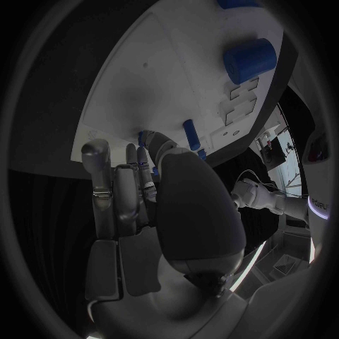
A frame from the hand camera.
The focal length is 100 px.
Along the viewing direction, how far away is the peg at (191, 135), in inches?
5.0 inches.
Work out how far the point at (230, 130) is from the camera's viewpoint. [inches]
8.1 inches.
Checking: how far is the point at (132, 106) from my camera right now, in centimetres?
8.6 centimetres.
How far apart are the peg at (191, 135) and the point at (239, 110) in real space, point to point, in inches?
4.0 inches.
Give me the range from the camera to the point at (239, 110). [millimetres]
125 millimetres.
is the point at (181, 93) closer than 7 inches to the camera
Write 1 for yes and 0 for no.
1
